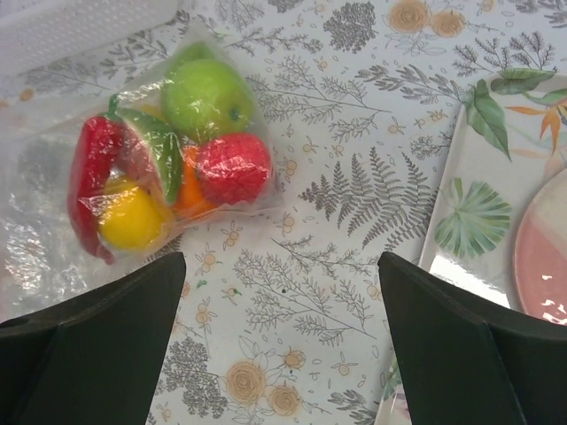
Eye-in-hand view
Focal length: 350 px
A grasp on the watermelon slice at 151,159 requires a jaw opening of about 5 centimeters.
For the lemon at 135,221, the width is 6 centimeters.
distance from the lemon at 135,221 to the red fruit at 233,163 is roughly 11 centimeters
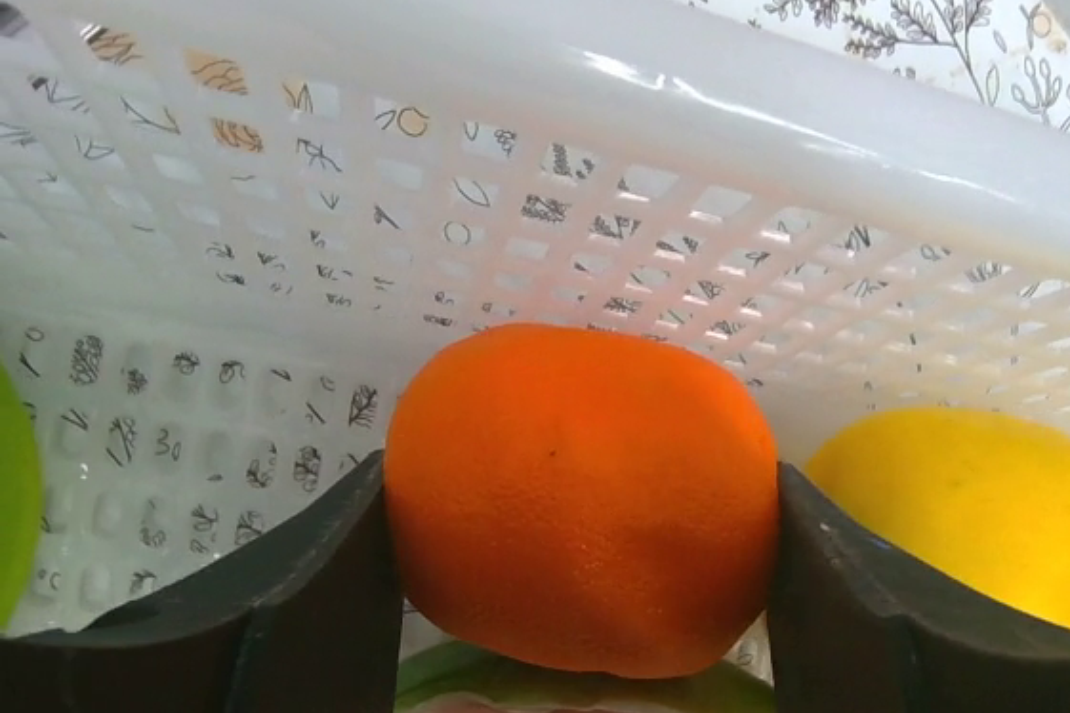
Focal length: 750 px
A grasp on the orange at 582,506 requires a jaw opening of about 6 centimeters.
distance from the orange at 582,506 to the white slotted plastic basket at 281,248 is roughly 7 centimeters
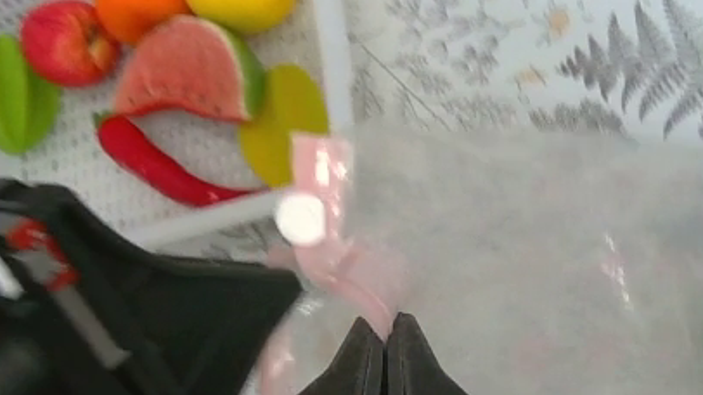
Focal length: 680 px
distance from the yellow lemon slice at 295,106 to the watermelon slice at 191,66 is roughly 8 centimeters
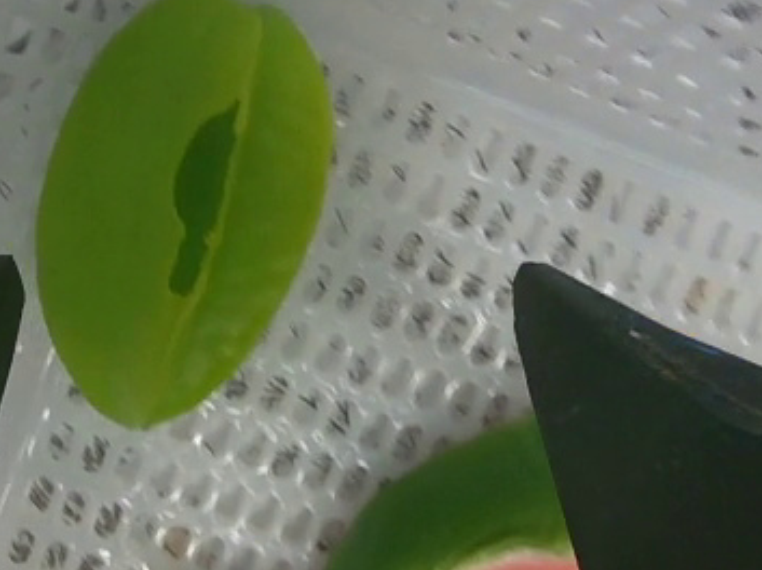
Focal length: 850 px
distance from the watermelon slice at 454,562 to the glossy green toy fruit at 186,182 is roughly 11 centimeters
